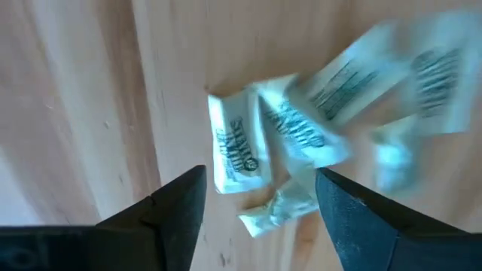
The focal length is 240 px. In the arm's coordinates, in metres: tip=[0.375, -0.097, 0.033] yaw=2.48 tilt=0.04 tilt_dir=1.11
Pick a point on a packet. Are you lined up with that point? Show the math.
Packet: pixel (239, 147)
Going straight down, the gripper lands at: (260, 151)
Gap right in the picture ≈ -0.011 m
Gap up in the picture ≈ 0.003 m
Picture right, in the arm's axes = (cos(yaw), sin(yaw)) = (cos(2.48), sin(2.48)) = (-0.789, 0.614)
Picture up, in the arm's axes = (-sin(yaw), cos(yaw)) = (-0.614, -0.789)
Move = gap right × picture right + gap up × picture up = -0.011 × (-0.789, 0.614) + 0.003 × (-0.614, -0.789) = (0.007, -0.009) m
New position = tip + move = (0.375, -0.097) + (0.007, -0.009) = (0.382, -0.106) m
Length of the move = √(0.007² + (-0.009)²) = 0.011 m
Lined up (within 0.02 m)? 0.011 < 0.02, so yes
